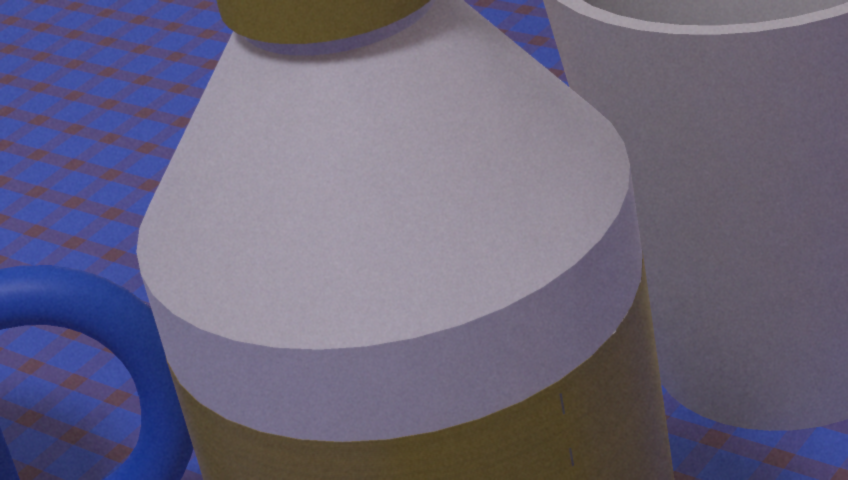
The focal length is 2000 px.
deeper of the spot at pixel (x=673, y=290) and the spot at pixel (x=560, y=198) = the spot at pixel (x=673, y=290)
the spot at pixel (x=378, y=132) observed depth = 24.5 cm
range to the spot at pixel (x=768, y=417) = 37.4 cm
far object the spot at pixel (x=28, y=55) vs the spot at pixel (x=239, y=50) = the spot at pixel (x=28, y=55)
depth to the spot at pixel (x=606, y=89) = 34.0 cm
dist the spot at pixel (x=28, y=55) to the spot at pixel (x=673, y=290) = 26.5 cm
